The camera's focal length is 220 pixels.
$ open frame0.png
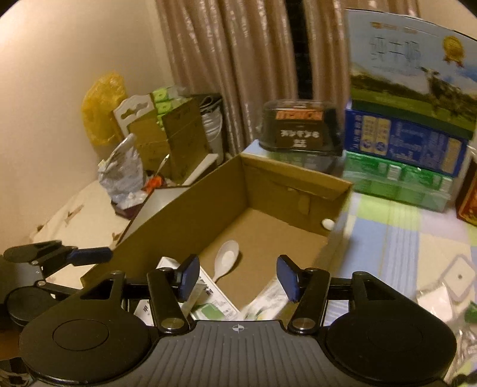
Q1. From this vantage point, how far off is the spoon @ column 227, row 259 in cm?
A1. Close to 37 cm.

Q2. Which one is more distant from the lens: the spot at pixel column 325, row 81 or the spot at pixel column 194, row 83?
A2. The spot at pixel column 194, row 83 sits farther back.

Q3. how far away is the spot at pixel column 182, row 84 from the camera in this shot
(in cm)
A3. Its depth is about 166 cm.

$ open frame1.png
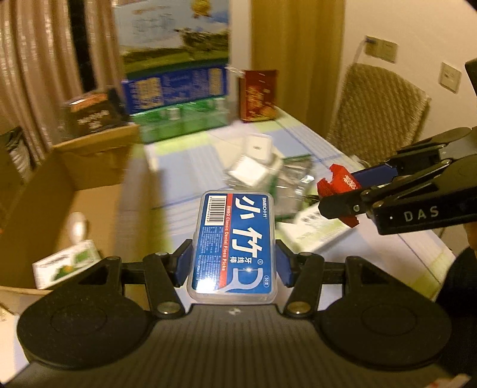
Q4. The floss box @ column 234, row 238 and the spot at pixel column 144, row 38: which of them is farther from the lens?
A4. Farther: the spot at pixel column 144, row 38

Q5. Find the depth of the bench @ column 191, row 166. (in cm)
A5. Estimated at 50 cm.

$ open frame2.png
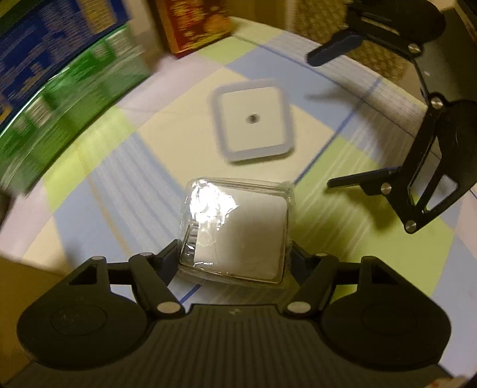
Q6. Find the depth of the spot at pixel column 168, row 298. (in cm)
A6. Its depth is about 7 cm.

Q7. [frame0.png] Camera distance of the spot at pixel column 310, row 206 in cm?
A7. That's 36 cm.

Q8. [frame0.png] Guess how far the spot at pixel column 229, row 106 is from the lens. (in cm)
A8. Close to 151 cm.

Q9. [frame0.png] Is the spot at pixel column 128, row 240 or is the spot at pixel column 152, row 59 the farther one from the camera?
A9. The spot at pixel column 152, row 59 sits farther back.

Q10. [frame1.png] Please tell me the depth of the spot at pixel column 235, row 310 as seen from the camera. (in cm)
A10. Roughly 6 cm.

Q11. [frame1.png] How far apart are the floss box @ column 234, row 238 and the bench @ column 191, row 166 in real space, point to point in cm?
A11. 38 cm

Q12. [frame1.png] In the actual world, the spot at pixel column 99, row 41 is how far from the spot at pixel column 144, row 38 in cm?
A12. I get 108 cm.

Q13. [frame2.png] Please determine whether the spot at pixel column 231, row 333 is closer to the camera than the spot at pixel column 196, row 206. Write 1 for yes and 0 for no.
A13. 1

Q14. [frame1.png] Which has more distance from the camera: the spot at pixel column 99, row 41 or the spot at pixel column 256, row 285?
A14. The spot at pixel column 99, row 41 is deeper.

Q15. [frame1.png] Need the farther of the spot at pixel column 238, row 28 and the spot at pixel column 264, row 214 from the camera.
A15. The spot at pixel column 238, row 28, it's more distant.

